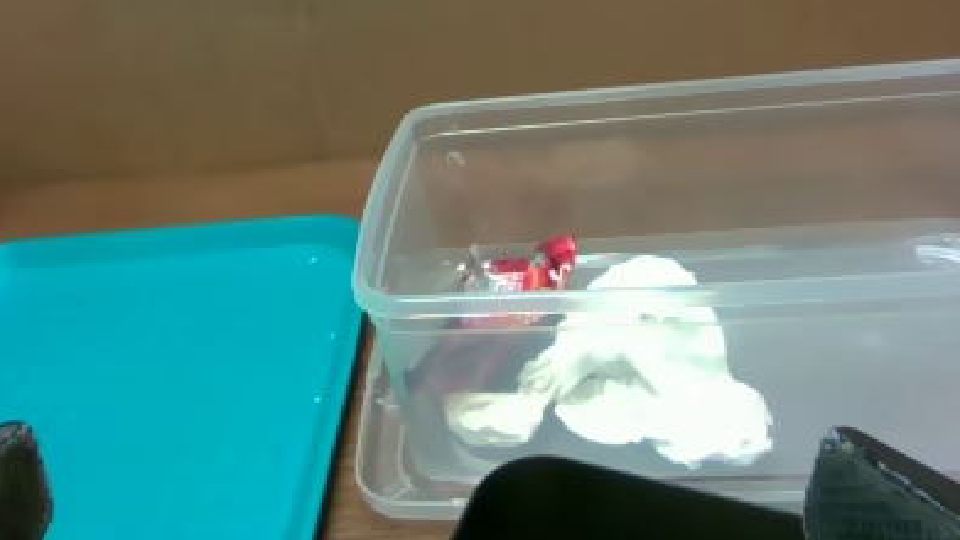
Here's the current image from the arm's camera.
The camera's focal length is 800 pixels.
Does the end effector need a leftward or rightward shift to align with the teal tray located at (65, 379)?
left
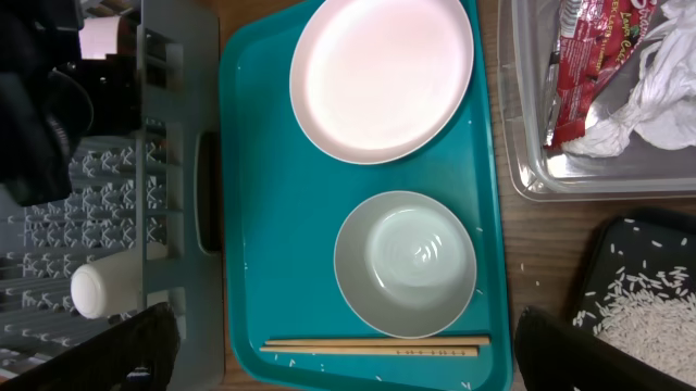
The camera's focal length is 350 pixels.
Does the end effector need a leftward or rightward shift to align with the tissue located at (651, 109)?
right
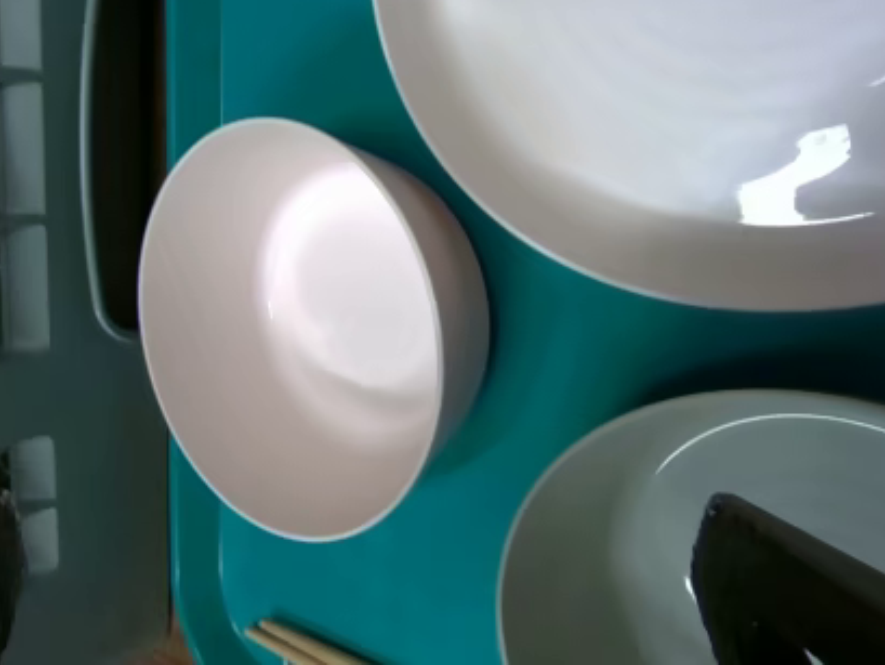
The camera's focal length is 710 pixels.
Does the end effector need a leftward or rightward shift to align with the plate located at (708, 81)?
right
